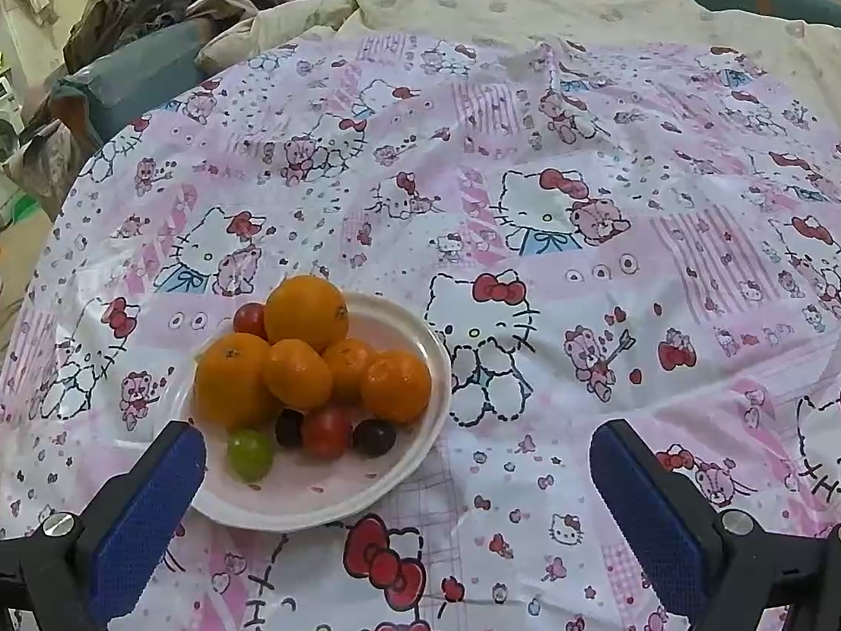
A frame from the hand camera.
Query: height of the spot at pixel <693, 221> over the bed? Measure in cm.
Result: Roughly 1.8cm
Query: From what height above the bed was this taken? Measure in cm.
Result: Roughly 24.9cm
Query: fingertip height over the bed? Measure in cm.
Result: Roughly 13.3cm
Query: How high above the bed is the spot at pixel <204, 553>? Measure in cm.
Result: Roughly 0.0cm
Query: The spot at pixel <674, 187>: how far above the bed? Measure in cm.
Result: Roughly 2.6cm
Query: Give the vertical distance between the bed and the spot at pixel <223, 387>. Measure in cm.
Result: Roughly 3.5cm
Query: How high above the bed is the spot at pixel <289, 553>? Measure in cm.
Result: Roughly 0.0cm
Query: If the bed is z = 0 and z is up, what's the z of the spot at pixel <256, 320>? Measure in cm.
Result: Roughly 2.7cm
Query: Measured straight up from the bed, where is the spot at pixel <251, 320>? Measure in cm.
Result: Roughly 2.7cm
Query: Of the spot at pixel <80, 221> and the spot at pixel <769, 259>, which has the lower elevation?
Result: The spot at pixel <769, 259>
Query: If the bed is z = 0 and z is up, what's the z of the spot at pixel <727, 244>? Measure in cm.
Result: Roughly 1.6cm
